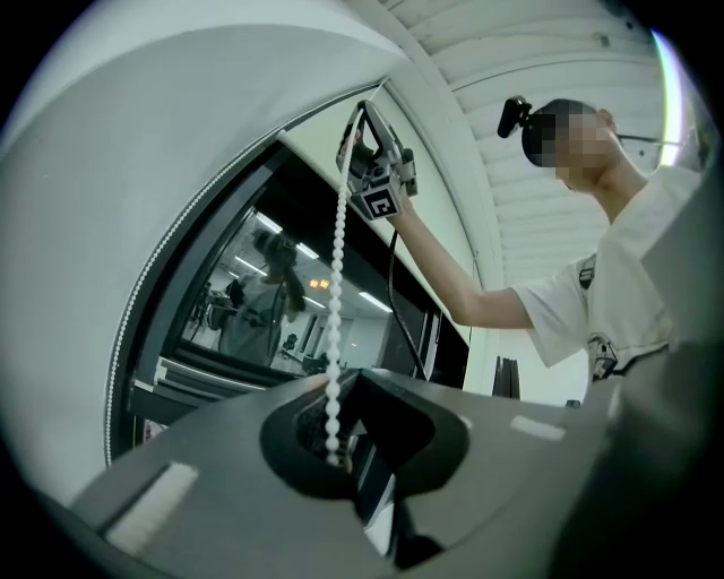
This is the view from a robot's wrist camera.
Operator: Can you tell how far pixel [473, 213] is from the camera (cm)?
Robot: 118 centimeters
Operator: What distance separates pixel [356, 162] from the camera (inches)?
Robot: 10 inches
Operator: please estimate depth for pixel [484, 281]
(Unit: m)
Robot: 1.83 meters
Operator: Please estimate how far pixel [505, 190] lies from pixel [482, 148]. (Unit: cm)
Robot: 44 centimeters
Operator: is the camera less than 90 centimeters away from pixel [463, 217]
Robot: no
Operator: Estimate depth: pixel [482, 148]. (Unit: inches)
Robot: 36 inches
